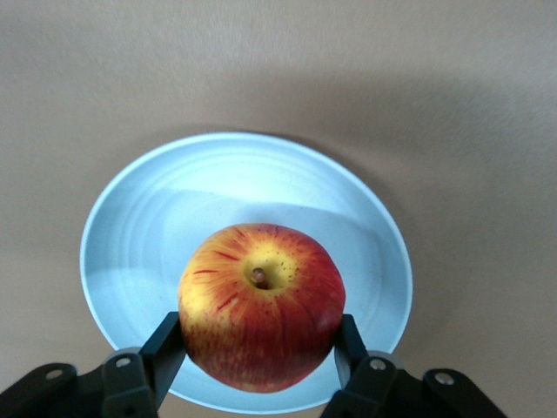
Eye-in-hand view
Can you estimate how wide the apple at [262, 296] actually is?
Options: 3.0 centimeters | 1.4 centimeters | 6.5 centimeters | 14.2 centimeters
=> 6.5 centimeters
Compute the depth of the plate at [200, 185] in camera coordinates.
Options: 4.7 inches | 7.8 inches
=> 7.8 inches
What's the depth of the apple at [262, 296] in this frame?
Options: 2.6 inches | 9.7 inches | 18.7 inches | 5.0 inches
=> 5.0 inches
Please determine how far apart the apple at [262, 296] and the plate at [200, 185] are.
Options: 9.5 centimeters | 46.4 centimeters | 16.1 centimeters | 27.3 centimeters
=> 9.5 centimeters
